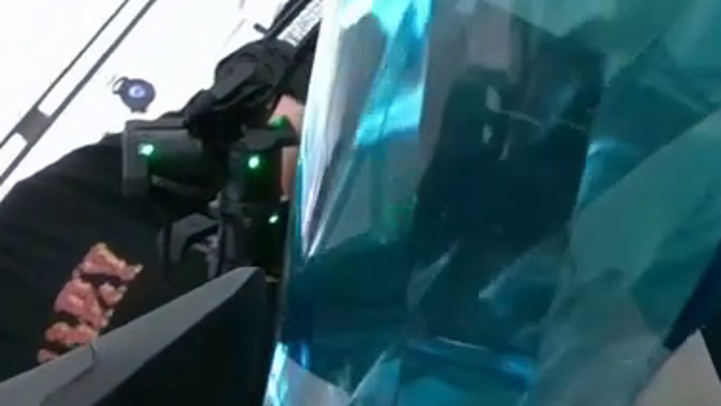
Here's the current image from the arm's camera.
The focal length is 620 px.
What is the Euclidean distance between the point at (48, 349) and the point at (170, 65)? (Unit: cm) About 241.8 cm
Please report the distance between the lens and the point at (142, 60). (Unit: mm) About 2775 mm
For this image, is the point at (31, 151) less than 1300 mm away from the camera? No
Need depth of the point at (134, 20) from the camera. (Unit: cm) About 277.5 cm
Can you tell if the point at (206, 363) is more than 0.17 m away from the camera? No
